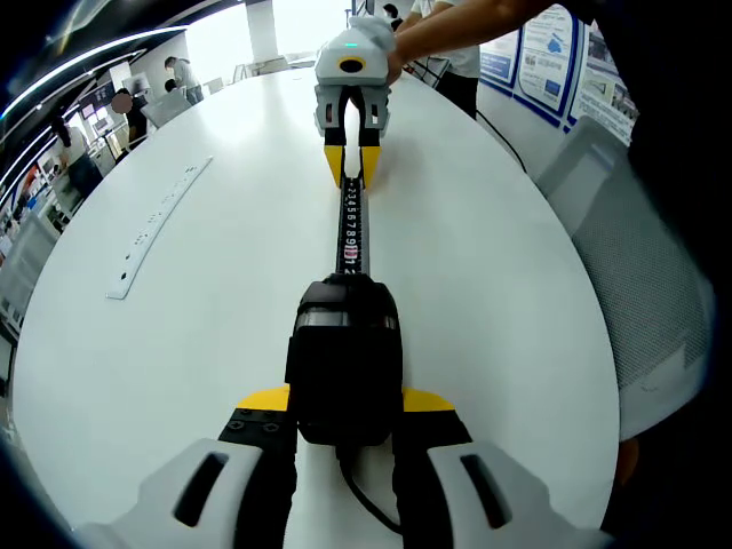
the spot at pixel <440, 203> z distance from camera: 25.9cm
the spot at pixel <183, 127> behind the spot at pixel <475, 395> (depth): 40.1cm
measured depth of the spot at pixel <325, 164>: 30.5cm
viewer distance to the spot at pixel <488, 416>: 13.4cm
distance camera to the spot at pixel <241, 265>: 20.7cm
